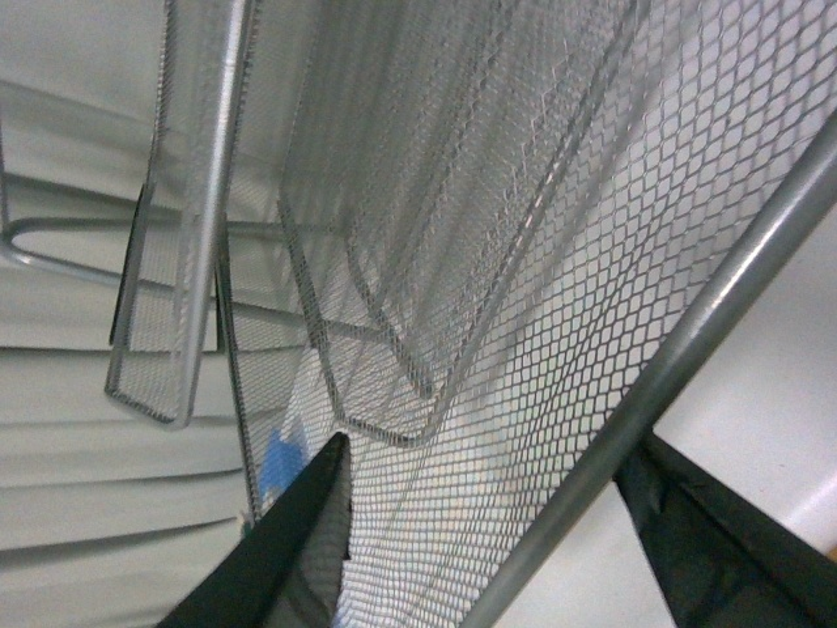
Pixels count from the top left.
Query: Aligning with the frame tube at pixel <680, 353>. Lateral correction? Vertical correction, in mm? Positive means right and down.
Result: 33, -25
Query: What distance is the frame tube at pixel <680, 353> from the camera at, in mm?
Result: 80
